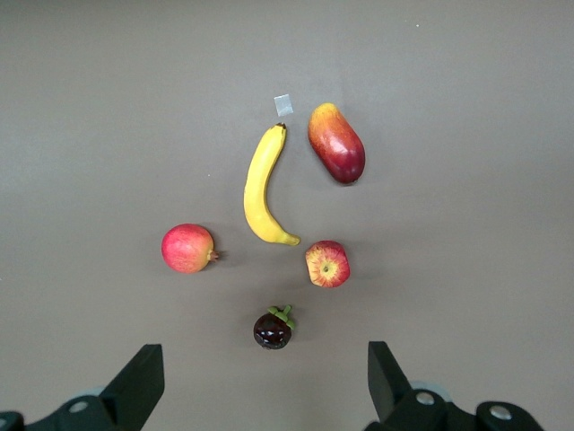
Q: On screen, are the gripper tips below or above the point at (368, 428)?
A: above
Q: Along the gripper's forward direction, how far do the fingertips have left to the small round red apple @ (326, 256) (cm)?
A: 34.7 centimetres
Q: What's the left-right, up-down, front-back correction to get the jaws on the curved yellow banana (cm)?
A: 3.3 centimetres left, 2.5 centimetres up and 37.8 centimetres forward
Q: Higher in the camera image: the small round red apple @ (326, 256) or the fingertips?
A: the small round red apple @ (326, 256)
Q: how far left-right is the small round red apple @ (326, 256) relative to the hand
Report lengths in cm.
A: 6.3 centimetres right
